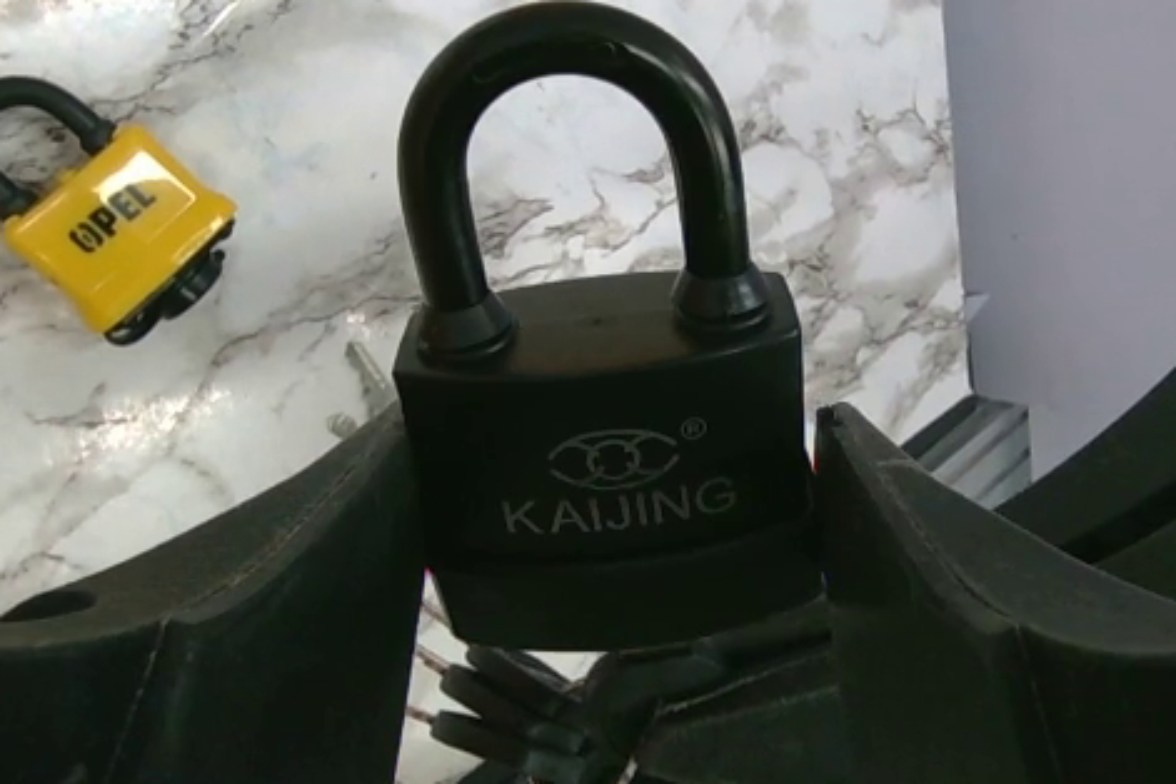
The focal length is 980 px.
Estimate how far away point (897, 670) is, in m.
0.088
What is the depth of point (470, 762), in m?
0.387
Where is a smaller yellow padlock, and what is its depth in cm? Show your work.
Position in the image: (128, 228)
Edge pixels: (30, 260), (140, 127)
Apparent size = √((140 − 30)² + (260 − 127)²) = 173 px
Actual size ≈ 4.3 cm
Distance from the camera = focal length × actual size / apparent size = 980 × 4.3 / 173 = 24.4 cm
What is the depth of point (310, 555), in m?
0.090
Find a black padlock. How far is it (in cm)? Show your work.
Position in the image: (605, 423)
Edge pixels: (402, 339), (796, 309)
Apparent size = √((796 − 402)² + (339 − 309)²) = 395 px
Actual size ≈ 5.1 cm
Distance from the camera = focal length × actual size / apparent size = 980 × 5.1 / 395 = 12.7 cm
